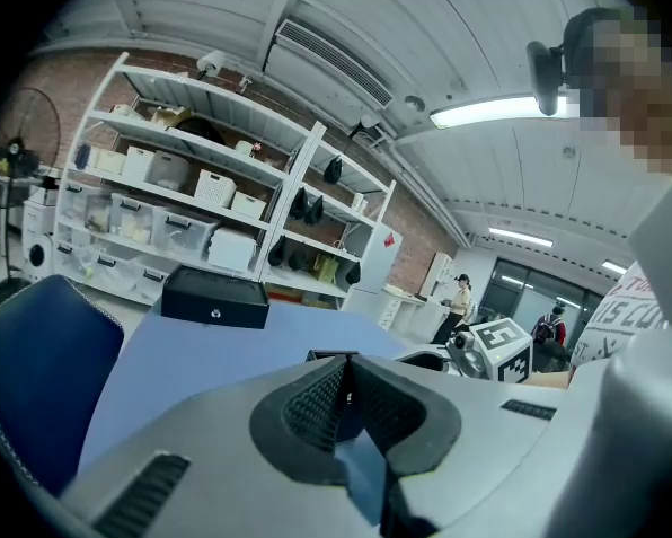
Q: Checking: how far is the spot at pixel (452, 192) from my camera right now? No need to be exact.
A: 2.7 metres
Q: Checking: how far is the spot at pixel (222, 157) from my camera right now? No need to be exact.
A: 1.1 metres
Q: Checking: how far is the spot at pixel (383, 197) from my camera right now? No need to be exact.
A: 2.5 metres
